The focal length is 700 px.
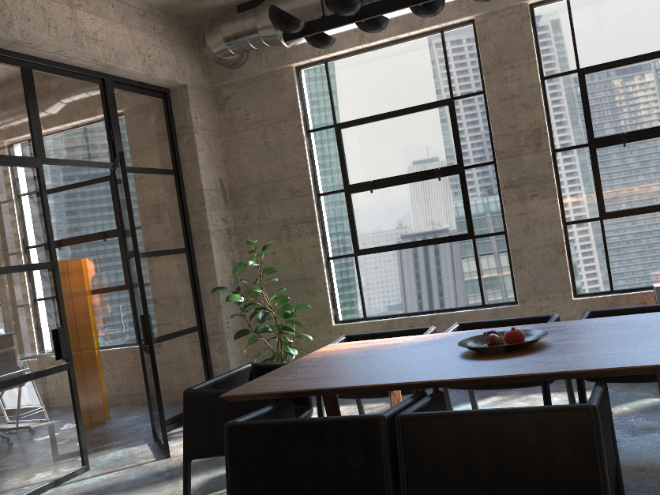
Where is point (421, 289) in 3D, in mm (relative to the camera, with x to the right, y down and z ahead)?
(851, 387, 6449)

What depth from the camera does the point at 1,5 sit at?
486 centimetres

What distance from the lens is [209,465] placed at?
4.89 m

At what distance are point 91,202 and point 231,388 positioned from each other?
4597 mm

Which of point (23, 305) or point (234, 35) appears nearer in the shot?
point (23, 305)

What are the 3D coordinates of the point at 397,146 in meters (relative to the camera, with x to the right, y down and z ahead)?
(0.63, -0.94, 6.46)

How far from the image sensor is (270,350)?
7056 mm

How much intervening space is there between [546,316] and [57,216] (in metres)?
5.95

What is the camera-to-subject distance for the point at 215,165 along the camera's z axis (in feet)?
22.9

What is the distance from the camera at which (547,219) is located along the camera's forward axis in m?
5.88

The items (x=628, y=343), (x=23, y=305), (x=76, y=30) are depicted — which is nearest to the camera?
(x=628, y=343)

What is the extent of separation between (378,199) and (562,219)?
168 cm

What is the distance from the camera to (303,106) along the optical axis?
6.79m

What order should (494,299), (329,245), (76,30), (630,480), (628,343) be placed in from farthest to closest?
(329,245), (494,299), (76,30), (630,480), (628,343)

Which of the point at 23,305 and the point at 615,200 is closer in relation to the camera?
the point at 23,305

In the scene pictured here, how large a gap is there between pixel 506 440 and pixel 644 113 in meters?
4.19

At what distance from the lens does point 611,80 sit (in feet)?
18.6

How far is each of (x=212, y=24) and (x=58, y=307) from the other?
9.45 feet

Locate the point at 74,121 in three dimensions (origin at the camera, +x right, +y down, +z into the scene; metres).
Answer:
(-2.04, -1.00, 5.67)

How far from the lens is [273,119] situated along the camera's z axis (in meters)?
6.89

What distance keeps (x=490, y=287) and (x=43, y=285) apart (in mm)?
3659

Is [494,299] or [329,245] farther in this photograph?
[329,245]

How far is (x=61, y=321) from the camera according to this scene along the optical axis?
5.25 meters
